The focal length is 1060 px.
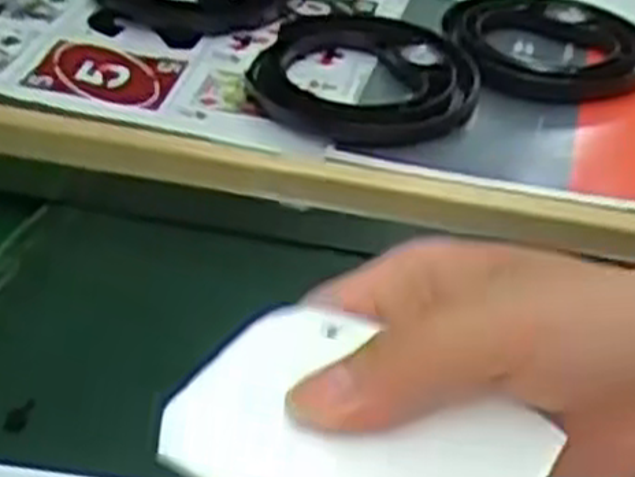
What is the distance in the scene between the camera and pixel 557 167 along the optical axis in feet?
2.117

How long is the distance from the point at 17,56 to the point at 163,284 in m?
0.167

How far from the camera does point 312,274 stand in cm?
55.4

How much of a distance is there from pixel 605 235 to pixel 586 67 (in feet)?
0.590

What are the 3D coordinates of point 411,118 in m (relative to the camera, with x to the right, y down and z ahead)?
(0.051, -0.065, 0.578)

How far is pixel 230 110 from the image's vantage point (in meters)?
0.588

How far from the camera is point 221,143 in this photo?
0.563 metres

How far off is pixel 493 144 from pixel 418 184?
0.100 metres

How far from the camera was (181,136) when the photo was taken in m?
0.560

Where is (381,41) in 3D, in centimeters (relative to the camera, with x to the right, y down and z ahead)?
(3.8, -11.8, 64.0)

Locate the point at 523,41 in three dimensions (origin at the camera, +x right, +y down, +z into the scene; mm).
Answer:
(132, -126, 678)

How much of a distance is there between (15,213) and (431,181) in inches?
8.97

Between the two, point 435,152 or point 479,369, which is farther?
point 435,152

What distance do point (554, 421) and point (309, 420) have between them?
0.206 feet

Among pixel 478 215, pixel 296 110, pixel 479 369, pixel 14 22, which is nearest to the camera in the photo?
pixel 479 369

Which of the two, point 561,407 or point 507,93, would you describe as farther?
point 507,93

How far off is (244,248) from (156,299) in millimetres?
53

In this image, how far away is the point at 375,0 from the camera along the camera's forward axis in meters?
0.706

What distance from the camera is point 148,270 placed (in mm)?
551

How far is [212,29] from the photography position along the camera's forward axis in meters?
0.651

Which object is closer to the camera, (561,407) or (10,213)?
(561,407)

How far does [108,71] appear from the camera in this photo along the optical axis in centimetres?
60.8

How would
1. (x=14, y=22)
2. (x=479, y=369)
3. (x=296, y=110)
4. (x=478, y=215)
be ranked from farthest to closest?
(x=14, y=22) > (x=296, y=110) > (x=478, y=215) > (x=479, y=369)
